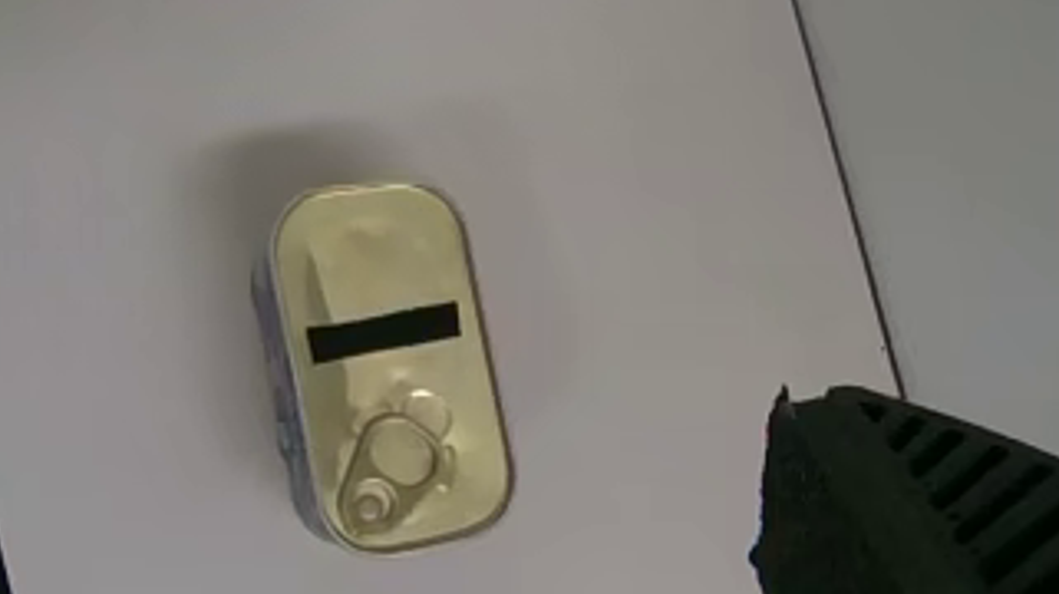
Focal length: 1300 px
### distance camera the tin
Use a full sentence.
From the viewpoint of this photo, the tin is 35.0 centimetres away.

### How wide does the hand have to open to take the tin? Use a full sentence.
A gripper closing on the tin needs an opening of about 6.0 centimetres.

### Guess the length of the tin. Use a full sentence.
Physically, the tin is about 9.9 centimetres in length.

